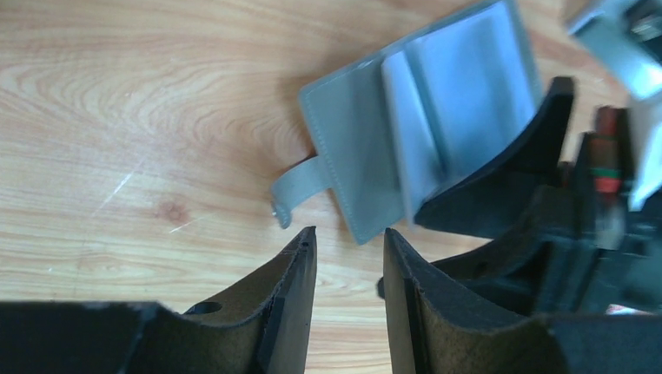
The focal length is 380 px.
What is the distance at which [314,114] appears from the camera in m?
0.217

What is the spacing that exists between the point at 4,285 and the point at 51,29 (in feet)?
0.420

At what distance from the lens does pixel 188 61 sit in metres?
0.199

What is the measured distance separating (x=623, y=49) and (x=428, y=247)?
7.08 inches

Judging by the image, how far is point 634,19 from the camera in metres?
0.096

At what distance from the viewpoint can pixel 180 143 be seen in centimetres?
20.5

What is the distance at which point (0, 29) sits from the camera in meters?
0.177

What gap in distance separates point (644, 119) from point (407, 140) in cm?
12.5

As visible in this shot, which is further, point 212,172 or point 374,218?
point 374,218

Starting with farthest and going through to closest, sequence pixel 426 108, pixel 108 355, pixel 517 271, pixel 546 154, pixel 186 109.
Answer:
pixel 426 108 > pixel 186 109 > pixel 546 154 > pixel 517 271 > pixel 108 355

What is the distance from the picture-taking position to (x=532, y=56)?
0.784 ft

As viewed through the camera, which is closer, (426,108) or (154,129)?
(154,129)

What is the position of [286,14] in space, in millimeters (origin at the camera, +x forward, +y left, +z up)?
(207, 24, 94)

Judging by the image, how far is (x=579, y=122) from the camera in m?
0.277

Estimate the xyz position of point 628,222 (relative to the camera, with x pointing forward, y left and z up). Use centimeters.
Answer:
(11.2, -9.4, -1.1)

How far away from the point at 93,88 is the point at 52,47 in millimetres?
23

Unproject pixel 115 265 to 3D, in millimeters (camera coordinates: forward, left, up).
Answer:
(208, 116, -42)

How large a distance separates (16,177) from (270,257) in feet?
0.431

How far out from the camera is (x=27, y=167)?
0.189 metres

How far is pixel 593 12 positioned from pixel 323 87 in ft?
0.455

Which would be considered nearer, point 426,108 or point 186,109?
point 186,109

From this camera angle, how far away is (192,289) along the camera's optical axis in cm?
22.1

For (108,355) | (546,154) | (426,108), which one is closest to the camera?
(108,355)
